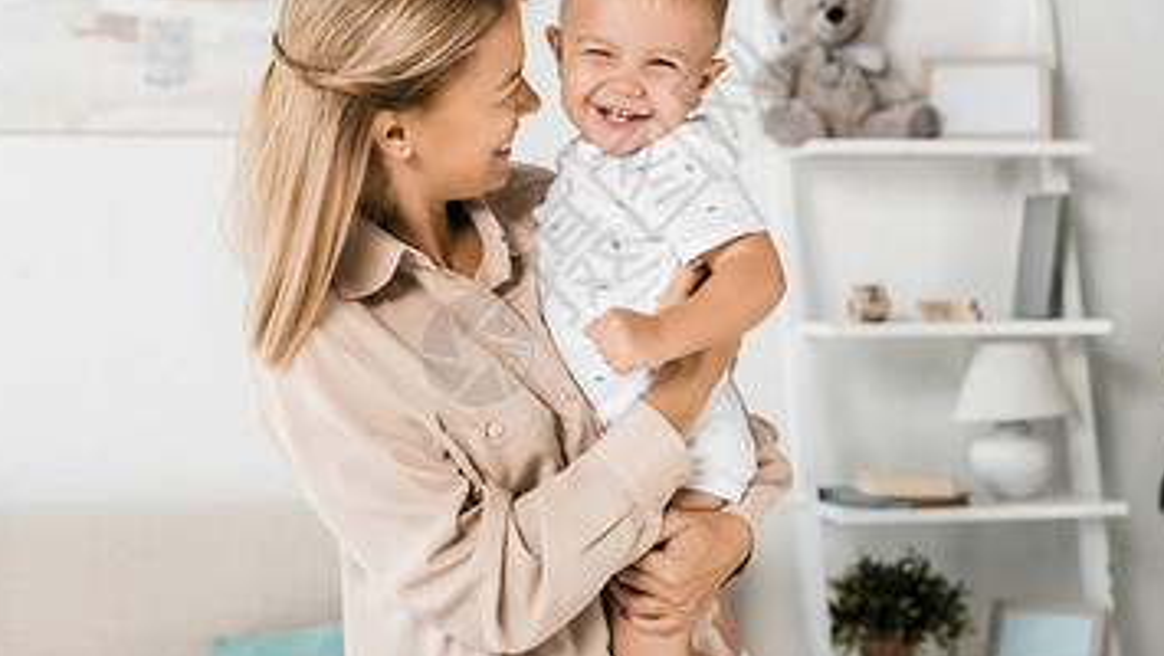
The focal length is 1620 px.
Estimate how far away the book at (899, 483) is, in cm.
291.6
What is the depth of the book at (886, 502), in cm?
290.8
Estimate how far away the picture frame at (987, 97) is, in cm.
310.0
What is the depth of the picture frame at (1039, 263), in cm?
306.4
